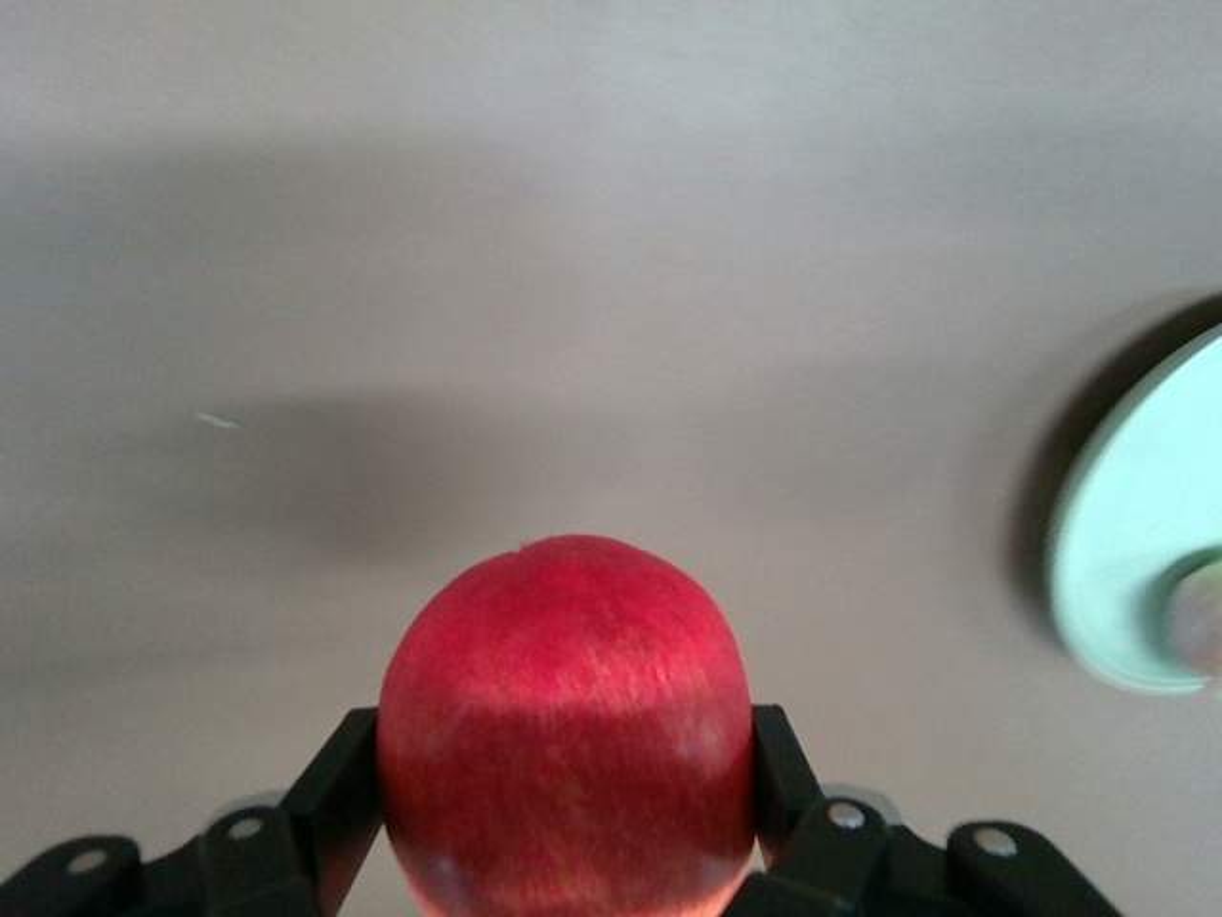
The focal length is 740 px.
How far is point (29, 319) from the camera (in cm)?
26.0
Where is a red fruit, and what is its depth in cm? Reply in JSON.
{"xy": [566, 707], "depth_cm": 11.7}
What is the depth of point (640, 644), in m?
0.123
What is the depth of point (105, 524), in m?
0.295
